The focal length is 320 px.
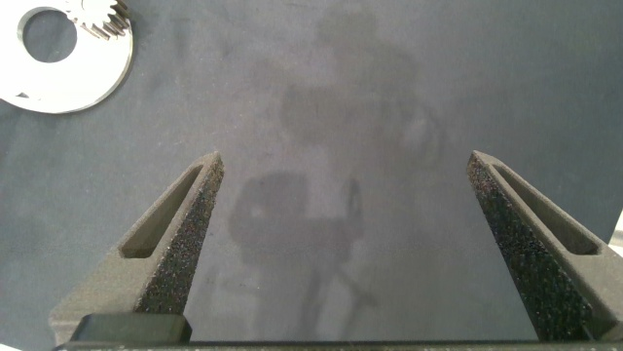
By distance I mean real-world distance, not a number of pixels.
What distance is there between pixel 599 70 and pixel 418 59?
21.0 cm

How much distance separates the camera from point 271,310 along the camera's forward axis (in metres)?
0.32

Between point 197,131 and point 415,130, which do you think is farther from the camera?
point 415,130

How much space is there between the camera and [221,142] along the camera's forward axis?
31.0 cm

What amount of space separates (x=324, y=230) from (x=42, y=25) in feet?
1.07

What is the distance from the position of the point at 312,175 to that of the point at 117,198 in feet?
0.62

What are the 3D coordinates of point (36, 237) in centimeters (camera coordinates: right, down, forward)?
(-26.2, 5.7, 29.5)

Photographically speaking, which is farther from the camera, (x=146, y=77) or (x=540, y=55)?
(x=540, y=55)

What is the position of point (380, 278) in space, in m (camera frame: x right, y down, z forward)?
(0.067, 0.107, 0.330)

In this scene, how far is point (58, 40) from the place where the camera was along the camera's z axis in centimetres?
29.2

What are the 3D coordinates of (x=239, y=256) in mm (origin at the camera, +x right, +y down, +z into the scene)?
(-75, 80, 314)

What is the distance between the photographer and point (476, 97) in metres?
0.34

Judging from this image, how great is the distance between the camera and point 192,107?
30.7 cm

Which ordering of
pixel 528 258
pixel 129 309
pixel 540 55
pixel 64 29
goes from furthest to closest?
pixel 540 55 > pixel 64 29 > pixel 528 258 > pixel 129 309

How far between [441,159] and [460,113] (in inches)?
2.09

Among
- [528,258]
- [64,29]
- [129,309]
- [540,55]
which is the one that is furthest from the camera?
[540,55]

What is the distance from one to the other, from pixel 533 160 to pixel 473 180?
283 millimetres

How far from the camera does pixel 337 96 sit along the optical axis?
321 millimetres

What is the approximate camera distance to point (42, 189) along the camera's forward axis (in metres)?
0.29

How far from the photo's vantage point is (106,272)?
7.3 centimetres

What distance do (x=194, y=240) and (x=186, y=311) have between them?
255 millimetres

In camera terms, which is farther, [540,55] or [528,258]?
[540,55]

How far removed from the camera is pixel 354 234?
0.33 meters
